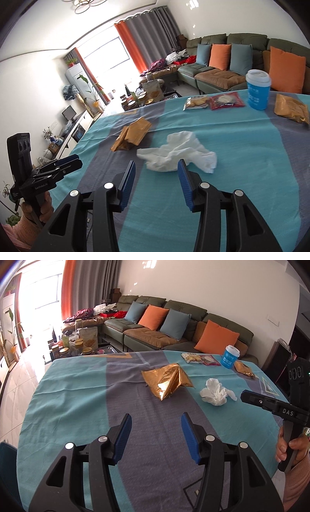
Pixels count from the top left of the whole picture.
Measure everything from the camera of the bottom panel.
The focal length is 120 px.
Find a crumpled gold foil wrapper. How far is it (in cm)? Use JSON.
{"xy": [168, 379], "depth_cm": 22.1}
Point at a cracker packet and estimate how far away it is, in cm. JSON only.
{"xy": [191, 358], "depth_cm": 35.3}
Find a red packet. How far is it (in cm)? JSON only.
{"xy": [210, 361], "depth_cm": 37.7}
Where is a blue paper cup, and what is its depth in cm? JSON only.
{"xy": [230, 357], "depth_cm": 36.2}
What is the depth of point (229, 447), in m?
0.068
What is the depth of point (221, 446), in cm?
6.4
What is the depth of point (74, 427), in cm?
13.8
